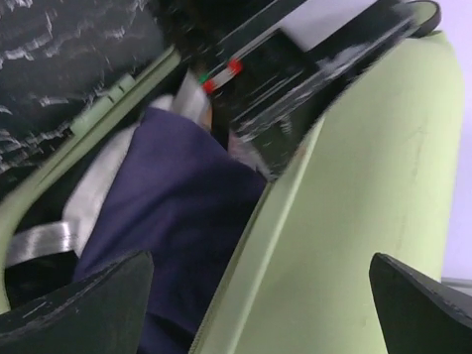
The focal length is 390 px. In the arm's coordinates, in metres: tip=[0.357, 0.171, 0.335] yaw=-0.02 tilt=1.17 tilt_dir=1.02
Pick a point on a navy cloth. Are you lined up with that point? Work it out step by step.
Navy cloth: pixel (180, 201)
Spot straight below the gripper: (12, 241)
Gap right in the image ≈ 0.125 m
Gap up in the image ≈ 0.036 m
Image right, in the arm's axes = (cos(yaw), sin(yaw)) = (cos(-0.02), sin(-0.02)) = (1.000, -0.020)
Image up, in the arm's axes = (-sin(yaw), cos(yaw)) = (0.020, 1.000)
Move = gap right × image right + gap up × image up = 0.125 × (1.000, -0.020) + 0.036 × (0.020, 1.000) = (0.126, 0.033) m
Goal = tip + move = (0.357, 0.171) + (0.126, 0.033) = (0.483, 0.204) m
Distance to move = √(0.126² + 0.033²) = 0.130 m
Lined up (within 0.02 m)? 0.130 ≥ 0.02, so no
